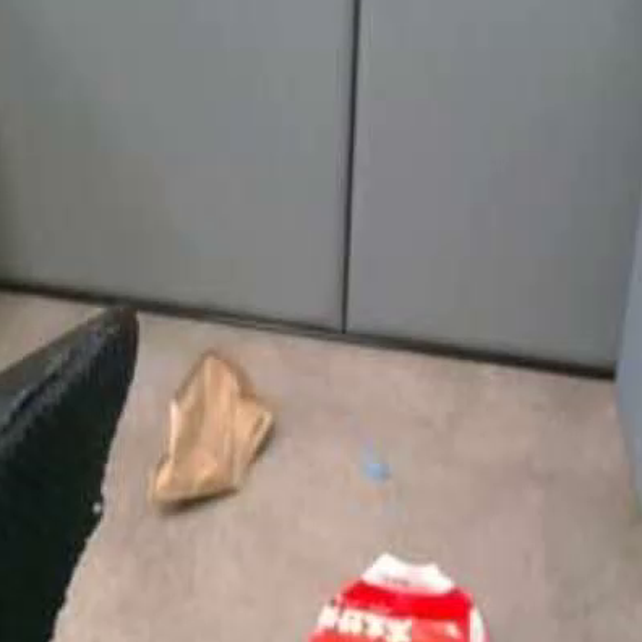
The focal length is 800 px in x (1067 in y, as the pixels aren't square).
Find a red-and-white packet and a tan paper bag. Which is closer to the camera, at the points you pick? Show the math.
Red-and-white packet: at (401, 634), depth ≈ 71.6 cm
Tan paper bag: at (211, 428), depth ≈ 94.1 cm
Comparison: 71.6 < 94.1
Closer to the camera: red-and-white packet
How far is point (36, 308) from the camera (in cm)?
122.1
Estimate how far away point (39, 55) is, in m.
1.148
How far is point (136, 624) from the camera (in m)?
0.730
